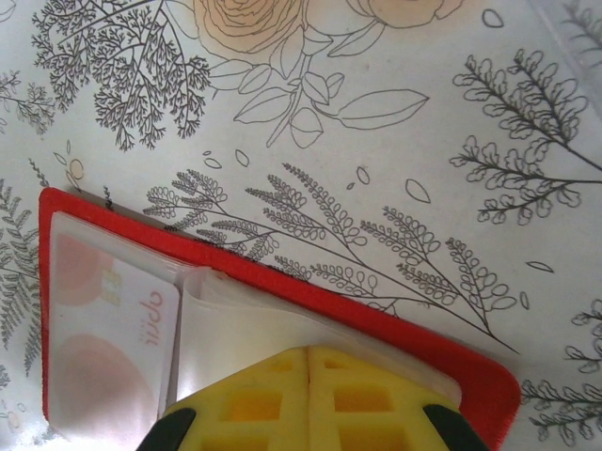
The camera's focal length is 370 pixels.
Q1. Sideways adjustment for the red card holder at (490,404), in centimeters?
A1. Right by 4.1 centimetres

